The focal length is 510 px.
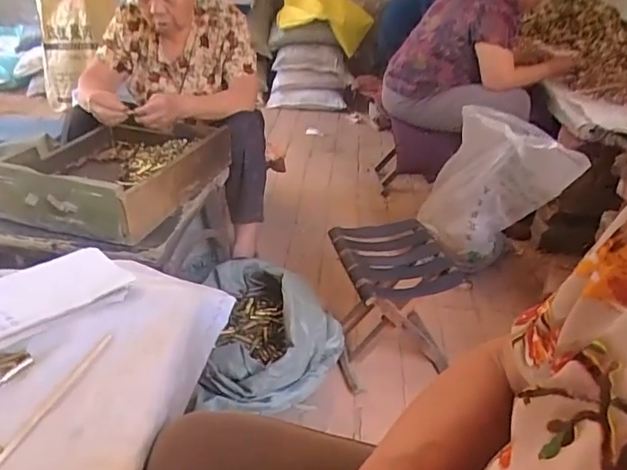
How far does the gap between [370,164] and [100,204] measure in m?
1.76

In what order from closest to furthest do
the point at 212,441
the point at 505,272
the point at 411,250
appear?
the point at 212,441
the point at 411,250
the point at 505,272

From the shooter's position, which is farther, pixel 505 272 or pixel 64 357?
pixel 505 272

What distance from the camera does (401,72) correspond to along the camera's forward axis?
5.975 feet

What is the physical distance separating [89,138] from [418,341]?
38.01 inches

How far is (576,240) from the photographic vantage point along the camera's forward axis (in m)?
1.70

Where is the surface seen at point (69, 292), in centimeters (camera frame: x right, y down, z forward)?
(-27.3, 6.4, 57.2)

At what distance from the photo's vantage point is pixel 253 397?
1108 mm

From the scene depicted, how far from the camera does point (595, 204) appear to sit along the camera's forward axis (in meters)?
1.62

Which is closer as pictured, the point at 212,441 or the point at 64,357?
the point at 212,441

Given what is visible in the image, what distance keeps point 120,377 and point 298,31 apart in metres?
2.56

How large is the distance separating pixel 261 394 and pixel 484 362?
2.648 ft

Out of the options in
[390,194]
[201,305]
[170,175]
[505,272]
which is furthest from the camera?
[390,194]

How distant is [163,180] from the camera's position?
1.04 m

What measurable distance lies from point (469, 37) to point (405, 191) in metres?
0.66

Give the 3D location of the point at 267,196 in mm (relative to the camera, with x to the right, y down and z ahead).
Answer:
(-163, -136, 1802)

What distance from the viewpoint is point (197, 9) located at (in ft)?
4.32

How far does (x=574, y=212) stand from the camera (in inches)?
64.33

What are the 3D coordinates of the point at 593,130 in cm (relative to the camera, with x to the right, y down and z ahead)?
(82.3, -30.8, 150.7)

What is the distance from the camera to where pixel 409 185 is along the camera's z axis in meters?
2.17

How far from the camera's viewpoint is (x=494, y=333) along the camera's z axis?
5.029ft

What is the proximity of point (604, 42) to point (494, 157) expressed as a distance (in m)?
1.36

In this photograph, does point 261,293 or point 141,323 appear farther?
point 261,293
